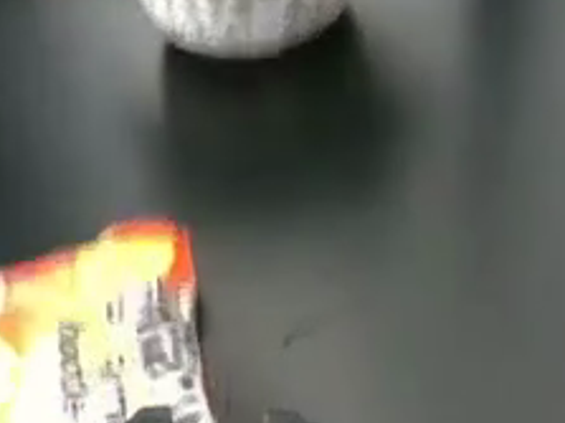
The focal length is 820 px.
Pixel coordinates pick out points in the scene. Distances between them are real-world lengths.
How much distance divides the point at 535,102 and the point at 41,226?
0.176 metres

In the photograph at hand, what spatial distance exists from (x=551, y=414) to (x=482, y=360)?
0.87 inches

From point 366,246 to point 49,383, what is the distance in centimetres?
11.2

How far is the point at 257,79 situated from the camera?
0.331 metres

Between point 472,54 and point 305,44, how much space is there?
0.064 m

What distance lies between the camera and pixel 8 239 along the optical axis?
283 millimetres

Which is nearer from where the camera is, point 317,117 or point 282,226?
point 282,226

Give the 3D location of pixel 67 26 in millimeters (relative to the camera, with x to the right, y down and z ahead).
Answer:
(-100, -85, 377)

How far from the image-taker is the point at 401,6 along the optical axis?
1.161ft

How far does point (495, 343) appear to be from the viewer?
0.768 ft

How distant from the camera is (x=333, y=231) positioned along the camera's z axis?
26.9 centimetres

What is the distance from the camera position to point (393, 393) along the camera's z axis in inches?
8.86

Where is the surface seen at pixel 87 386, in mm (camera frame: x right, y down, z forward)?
(-47, 42, 191)

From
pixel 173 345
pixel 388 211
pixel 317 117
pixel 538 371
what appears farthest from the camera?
pixel 317 117

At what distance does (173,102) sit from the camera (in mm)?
328

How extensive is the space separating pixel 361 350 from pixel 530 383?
4.4 centimetres

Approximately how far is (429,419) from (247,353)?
0.054 meters

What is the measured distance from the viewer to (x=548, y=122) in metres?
0.296

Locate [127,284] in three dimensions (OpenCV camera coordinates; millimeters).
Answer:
(-42, 20, 219)

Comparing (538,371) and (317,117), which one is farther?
(317,117)

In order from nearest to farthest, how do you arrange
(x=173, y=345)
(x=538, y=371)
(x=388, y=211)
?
1. (x=173, y=345)
2. (x=538, y=371)
3. (x=388, y=211)

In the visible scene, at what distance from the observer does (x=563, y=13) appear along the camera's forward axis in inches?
13.28
